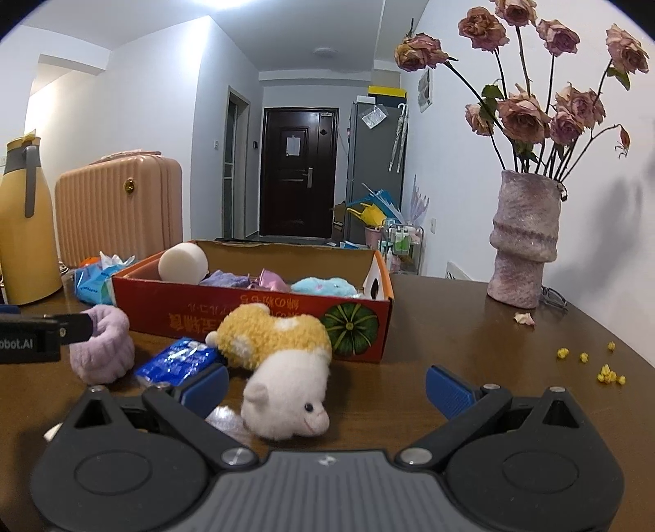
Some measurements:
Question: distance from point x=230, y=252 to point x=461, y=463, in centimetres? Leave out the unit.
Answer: 52

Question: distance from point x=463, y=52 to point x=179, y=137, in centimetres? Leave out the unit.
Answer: 247

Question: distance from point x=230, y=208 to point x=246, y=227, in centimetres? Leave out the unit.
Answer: 51

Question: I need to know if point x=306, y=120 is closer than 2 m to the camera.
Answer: no

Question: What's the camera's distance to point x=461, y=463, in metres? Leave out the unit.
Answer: 0.05

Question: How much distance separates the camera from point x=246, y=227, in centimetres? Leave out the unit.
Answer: 425

